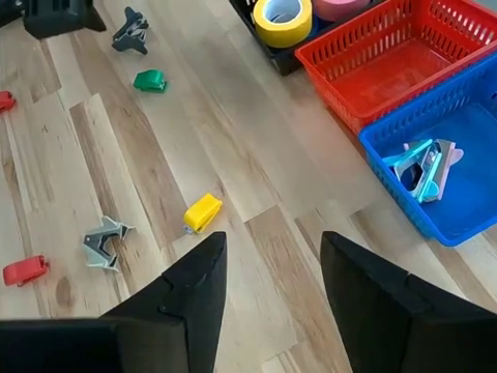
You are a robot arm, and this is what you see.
If the red basket @ (398,50) were shoved to the right across the picture, would it head toward the middle or the edge? the edge
If a spotlight crossed the photo starting at the right edge, would it light the red basket @ (398,50) before or after lighting the centre? before
